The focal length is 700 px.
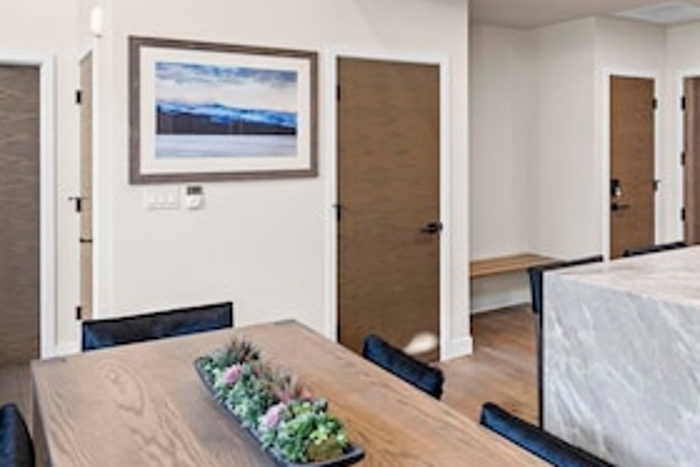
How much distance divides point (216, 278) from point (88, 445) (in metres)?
2.37

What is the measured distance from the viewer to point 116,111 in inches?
149

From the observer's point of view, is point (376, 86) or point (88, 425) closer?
point (88, 425)

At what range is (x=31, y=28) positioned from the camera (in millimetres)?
4937

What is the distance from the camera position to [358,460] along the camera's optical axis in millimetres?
1510

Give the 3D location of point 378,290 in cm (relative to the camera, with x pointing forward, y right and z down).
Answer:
(457, 22, 36)

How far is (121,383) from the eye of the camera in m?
2.18

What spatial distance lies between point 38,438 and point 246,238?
2.17 meters

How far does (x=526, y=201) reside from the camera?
20.5 ft

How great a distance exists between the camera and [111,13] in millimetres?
3755

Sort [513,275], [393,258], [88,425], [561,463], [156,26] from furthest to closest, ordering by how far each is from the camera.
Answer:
[513,275]
[393,258]
[156,26]
[88,425]
[561,463]

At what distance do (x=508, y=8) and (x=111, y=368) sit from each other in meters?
4.10

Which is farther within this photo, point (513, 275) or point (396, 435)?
point (513, 275)

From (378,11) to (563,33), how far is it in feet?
7.39

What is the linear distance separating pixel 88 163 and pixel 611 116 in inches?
155

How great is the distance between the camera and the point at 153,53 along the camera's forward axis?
12.5 feet

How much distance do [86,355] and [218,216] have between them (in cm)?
168

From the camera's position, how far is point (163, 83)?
12.7ft

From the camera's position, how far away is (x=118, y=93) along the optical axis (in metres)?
3.78

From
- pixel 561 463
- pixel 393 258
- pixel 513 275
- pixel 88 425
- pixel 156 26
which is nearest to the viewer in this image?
pixel 561 463

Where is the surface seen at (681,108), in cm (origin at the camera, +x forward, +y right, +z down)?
(584, 303, -114)

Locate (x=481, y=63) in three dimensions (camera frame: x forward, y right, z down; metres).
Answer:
(5.97, 1.18, -1.51)

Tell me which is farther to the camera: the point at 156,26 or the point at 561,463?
the point at 156,26
